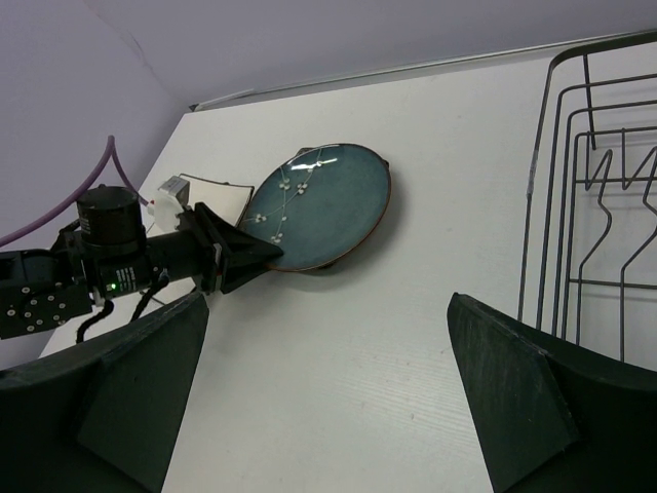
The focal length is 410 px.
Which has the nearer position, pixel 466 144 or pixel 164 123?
pixel 466 144

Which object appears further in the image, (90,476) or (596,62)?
(596,62)

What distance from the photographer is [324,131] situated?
0.66 metres

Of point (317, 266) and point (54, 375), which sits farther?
point (317, 266)

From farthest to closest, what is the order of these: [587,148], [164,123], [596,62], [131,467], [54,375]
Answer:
[164,123] > [596,62] > [587,148] > [131,467] > [54,375]

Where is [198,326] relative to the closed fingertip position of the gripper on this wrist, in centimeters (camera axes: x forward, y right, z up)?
(-0.7, -4.4, -0.8)

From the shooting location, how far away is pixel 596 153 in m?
0.42

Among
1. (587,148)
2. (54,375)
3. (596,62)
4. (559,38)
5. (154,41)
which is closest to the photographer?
(54,375)

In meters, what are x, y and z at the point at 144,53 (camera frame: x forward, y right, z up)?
(0.880, -0.397, 0.419)

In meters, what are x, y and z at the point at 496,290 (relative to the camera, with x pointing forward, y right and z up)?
(0.402, 0.171, -0.045)

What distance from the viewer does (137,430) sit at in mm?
97

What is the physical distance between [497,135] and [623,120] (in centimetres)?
12.7

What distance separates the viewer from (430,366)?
0.40m

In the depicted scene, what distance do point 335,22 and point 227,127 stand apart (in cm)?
30.4

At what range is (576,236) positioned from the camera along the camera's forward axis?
38.9 cm

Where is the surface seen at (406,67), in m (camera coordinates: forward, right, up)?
(0.658, 0.133, 0.290)

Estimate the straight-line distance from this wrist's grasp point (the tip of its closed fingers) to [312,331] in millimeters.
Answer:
343

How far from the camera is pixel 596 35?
0.51 meters

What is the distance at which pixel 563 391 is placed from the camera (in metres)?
0.07

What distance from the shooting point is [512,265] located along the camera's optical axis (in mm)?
406

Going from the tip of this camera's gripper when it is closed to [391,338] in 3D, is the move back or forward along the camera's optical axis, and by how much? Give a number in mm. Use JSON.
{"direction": "forward", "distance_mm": 281}

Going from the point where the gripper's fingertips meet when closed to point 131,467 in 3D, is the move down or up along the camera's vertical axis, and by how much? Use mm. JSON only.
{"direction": "down", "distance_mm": 32}

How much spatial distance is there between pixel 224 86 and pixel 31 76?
13.98 inches

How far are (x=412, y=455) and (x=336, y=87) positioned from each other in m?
0.60

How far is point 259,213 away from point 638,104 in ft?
1.55

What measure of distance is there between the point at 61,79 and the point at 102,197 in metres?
0.56

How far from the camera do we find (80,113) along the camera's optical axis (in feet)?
2.63
